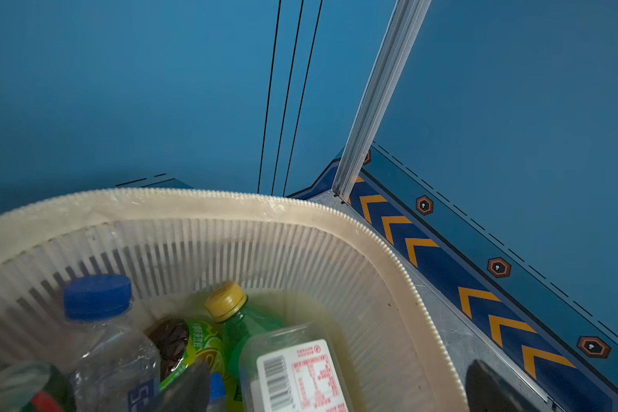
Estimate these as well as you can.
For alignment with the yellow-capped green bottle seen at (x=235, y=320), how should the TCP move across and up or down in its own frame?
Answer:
left 8.6 centimetres, down 8.3 centimetres
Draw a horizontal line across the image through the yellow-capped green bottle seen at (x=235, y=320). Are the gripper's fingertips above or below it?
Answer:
below
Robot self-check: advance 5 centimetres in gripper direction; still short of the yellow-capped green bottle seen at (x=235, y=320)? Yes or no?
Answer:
yes
